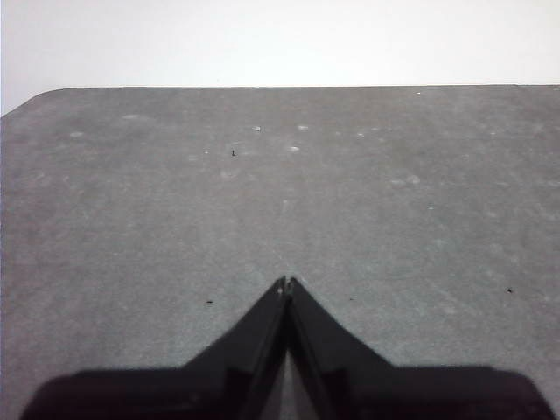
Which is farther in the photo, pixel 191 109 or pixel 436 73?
pixel 436 73

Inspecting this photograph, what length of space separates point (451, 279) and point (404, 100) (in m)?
0.443

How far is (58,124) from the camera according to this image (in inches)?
22.29

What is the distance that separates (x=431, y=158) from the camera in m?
0.484

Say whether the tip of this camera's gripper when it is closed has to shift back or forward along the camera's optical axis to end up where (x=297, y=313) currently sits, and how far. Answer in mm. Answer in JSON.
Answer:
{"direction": "back", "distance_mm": 30}

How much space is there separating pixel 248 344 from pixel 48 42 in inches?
29.90

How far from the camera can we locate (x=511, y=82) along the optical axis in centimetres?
75.2

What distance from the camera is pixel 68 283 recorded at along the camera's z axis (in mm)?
299

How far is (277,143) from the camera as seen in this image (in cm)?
52.0

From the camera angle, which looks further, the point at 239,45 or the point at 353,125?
the point at 239,45

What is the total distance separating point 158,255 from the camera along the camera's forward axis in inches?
12.88

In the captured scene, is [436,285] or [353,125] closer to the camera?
[436,285]

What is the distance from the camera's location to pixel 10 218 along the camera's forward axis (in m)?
0.370

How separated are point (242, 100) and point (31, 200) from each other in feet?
1.210

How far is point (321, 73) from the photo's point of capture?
72.2 centimetres

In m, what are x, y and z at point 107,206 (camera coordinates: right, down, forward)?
(-0.175, -0.005, 0.388)

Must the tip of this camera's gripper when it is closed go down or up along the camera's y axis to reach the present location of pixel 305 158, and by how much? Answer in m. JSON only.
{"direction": "up", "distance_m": 0.090}

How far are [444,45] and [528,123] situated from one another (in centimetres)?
21.8

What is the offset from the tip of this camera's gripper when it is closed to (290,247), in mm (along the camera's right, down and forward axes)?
(3, 4, 205)

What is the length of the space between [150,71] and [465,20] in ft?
1.812

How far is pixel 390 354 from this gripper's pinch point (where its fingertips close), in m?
0.147

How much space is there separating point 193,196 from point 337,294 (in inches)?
7.51

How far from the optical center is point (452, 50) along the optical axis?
0.712m

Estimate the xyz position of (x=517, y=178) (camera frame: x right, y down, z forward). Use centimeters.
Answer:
(25.7, -3.6, 44.4)

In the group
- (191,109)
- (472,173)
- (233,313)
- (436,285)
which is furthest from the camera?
(191,109)

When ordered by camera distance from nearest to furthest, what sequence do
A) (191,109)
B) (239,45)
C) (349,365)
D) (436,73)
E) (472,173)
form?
(349,365), (472,173), (191,109), (239,45), (436,73)

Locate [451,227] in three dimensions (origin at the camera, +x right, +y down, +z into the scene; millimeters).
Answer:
(151, 15, 364)
